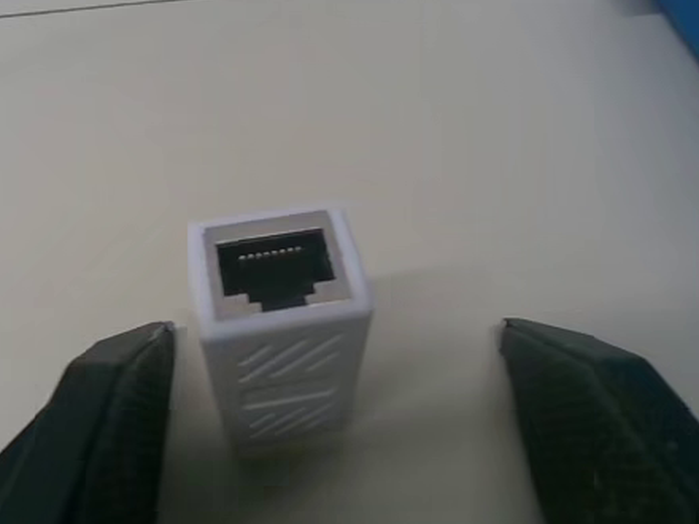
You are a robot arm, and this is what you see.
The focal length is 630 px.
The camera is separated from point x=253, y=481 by 4 inches.
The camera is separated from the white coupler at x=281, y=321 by 3 inches.
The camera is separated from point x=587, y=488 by 3 inches.
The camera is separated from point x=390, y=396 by 4 inches.
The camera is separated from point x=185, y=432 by 4 inches.
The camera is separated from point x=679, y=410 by 3 inches.
